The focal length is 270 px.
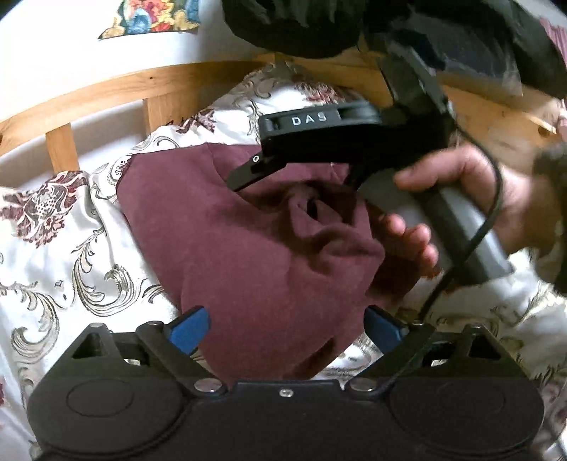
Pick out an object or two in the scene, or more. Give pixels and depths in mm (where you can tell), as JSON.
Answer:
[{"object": "maroon garment", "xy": [248, 244]}, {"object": "wooden bed rail", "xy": [106, 91], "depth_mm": 294}, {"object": "floral white bedspread", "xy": [71, 248], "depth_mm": 216}, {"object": "dark sleeve", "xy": [319, 28], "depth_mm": 290}, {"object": "black cable", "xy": [471, 248]}]

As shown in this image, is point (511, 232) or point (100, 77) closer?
point (511, 232)

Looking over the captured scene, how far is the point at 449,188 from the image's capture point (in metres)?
0.15

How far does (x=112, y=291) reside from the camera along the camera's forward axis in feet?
0.65

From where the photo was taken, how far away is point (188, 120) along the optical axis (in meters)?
0.41

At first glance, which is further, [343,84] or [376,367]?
[343,84]

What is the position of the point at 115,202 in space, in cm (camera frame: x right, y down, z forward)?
(-19.2, -4.7, 25.1)

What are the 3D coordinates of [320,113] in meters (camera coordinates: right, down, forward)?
(0.022, -0.085, 0.157)

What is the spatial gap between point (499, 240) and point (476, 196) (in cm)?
3.5

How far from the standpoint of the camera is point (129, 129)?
1.262 ft

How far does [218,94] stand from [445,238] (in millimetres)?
514

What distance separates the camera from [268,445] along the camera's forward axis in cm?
4.0

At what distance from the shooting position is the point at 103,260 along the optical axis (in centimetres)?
20.8

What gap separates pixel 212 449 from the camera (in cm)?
3.8

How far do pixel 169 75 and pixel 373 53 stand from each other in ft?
1.34

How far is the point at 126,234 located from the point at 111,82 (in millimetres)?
283

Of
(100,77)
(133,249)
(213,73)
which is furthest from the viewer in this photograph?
(213,73)

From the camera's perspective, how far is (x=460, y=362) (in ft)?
0.20
